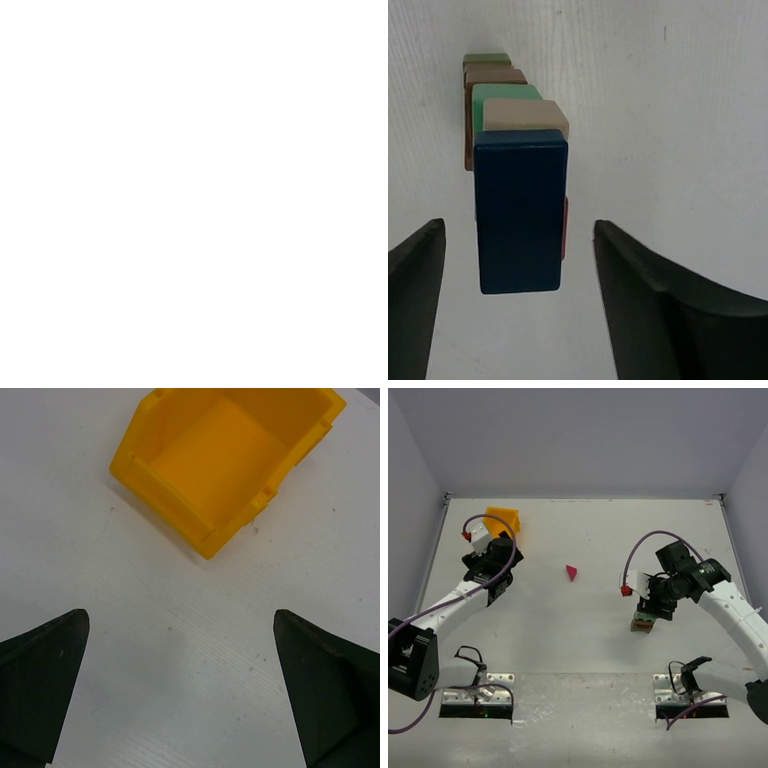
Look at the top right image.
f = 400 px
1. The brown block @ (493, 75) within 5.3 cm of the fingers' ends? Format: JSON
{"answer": false}
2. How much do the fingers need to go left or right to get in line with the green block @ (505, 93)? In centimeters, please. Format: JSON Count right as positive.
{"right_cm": -0.9}
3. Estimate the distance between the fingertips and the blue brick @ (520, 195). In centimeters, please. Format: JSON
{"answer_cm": 2.2}
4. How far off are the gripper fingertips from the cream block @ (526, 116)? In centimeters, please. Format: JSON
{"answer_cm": 3.8}
